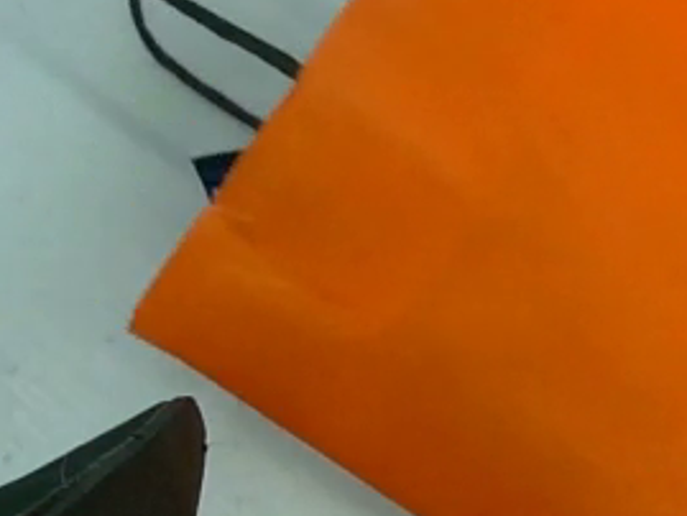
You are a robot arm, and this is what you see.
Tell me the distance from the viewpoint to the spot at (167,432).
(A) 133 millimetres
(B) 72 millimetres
A
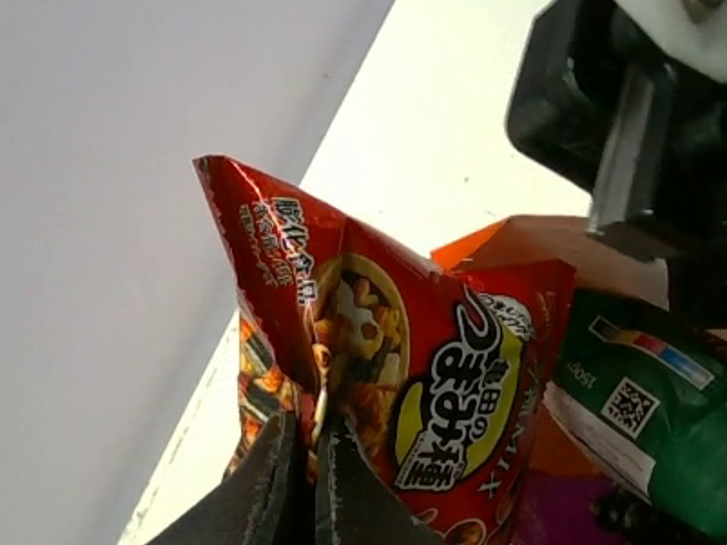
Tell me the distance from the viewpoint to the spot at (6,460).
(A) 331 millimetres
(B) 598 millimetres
B
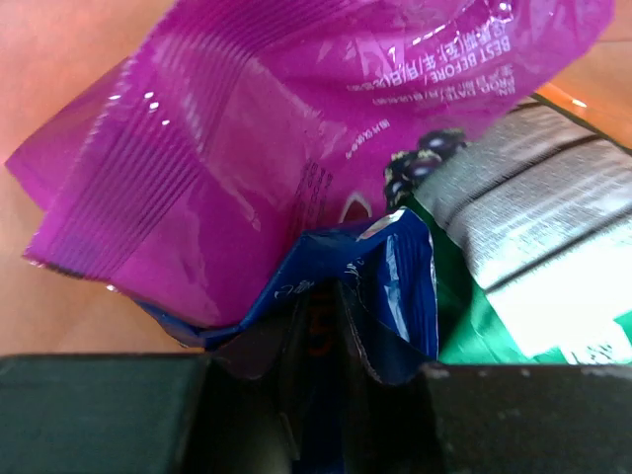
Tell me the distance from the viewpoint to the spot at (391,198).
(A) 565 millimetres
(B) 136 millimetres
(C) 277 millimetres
B
